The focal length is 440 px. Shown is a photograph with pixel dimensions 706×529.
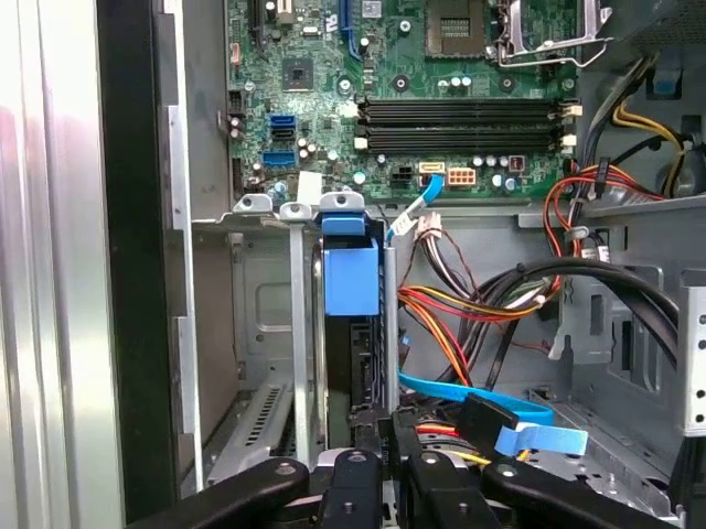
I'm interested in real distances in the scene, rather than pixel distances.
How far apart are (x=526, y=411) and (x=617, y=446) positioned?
5.81 inches

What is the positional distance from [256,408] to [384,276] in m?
0.144

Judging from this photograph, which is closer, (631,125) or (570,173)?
(631,125)

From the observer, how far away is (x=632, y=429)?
0.260m

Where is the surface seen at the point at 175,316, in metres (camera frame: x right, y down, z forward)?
(-0.065, 0.017, 0.160)

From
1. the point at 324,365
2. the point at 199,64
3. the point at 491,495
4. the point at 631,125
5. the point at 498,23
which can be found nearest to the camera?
the point at 491,495

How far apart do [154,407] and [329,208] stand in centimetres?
9.7

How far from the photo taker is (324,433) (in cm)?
17.9

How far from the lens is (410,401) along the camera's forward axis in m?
0.267

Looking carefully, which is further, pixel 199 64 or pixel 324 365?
pixel 199 64

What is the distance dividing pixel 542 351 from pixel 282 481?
28.0cm

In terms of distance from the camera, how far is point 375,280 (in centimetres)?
17.2

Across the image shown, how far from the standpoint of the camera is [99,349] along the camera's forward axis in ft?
1.083

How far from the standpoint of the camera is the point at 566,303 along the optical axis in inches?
10.84

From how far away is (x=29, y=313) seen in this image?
0.327 m

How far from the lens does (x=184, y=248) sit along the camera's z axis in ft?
0.523

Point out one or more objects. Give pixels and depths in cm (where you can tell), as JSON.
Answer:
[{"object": "blue flat cable", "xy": [527, 410]}, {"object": "disk", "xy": [355, 364], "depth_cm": 17.8}, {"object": "grey drive cage", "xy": [265, 330], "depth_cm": 32.8}]

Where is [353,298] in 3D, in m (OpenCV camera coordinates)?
(0.000, 0.011, 0.172)
